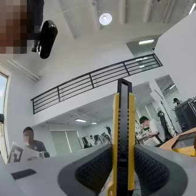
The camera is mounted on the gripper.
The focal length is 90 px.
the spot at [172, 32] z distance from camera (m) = 1.97
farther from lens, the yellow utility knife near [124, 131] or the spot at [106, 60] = spot at [106, 60]
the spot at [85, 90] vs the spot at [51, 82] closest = spot at [85, 90]
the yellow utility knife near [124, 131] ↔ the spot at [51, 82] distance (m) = 5.11
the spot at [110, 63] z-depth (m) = 4.03
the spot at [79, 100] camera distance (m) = 3.67
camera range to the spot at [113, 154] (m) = 0.10
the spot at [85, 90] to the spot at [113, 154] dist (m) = 3.86
